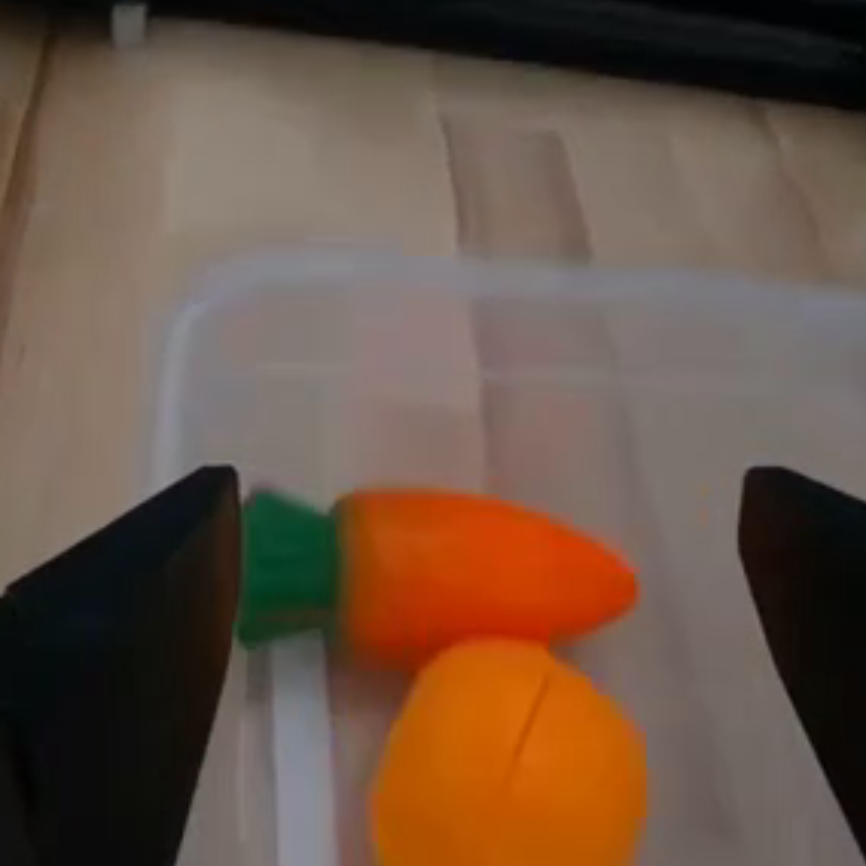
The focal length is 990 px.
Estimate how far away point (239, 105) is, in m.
0.336
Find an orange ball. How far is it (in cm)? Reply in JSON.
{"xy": [507, 803], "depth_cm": 16.8}
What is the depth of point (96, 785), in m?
0.069
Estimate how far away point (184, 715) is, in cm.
8.7
